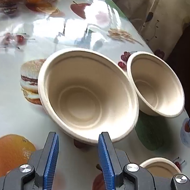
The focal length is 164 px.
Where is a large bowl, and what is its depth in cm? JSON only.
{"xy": [88, 98], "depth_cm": 23.9}
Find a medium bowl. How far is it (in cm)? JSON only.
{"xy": [157, 84], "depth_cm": 30.0}
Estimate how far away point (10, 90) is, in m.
0.20
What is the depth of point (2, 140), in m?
0.17
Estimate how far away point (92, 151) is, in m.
0.21
